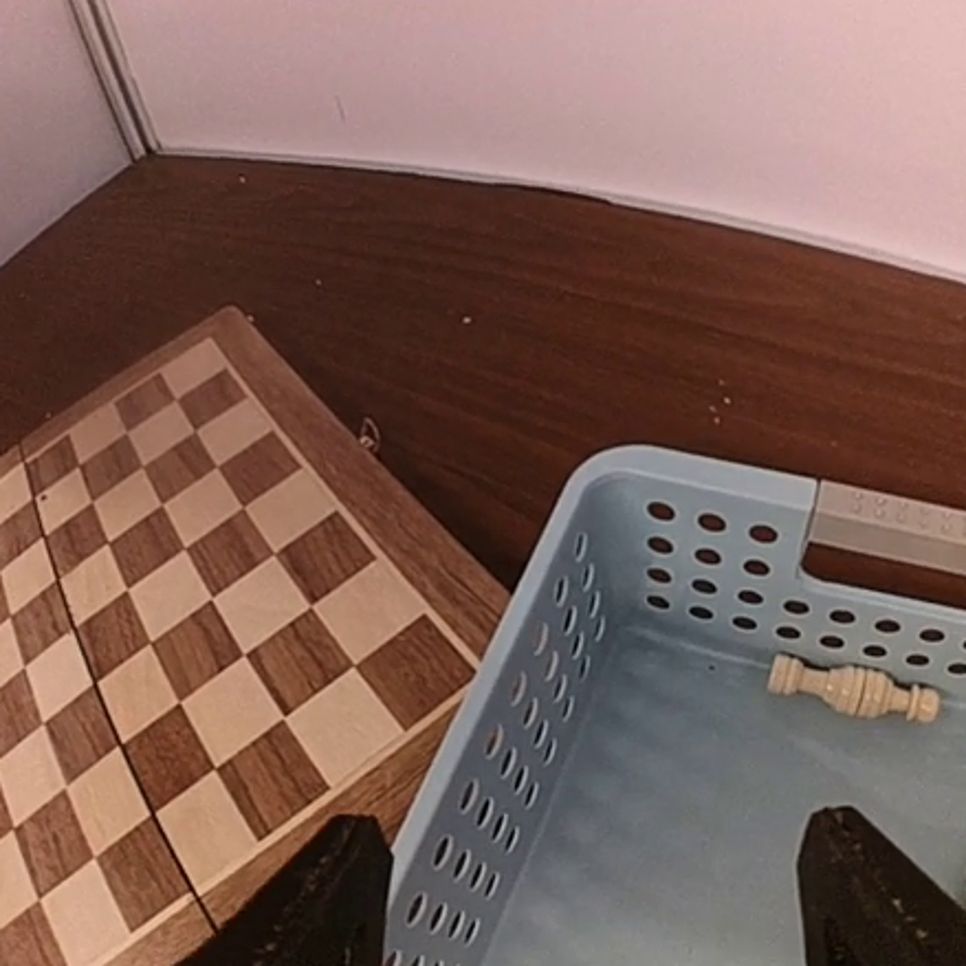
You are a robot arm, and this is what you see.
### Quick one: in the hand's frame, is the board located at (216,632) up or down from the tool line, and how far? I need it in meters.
0.069 meters down

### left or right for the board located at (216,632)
left

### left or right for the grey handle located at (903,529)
right

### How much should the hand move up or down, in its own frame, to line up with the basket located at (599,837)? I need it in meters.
0.106 meters down

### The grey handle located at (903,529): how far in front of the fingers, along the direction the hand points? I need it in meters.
0.097 meters

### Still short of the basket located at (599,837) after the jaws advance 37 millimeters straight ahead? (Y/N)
Y

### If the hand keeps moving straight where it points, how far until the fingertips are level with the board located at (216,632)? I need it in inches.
5.3 inches

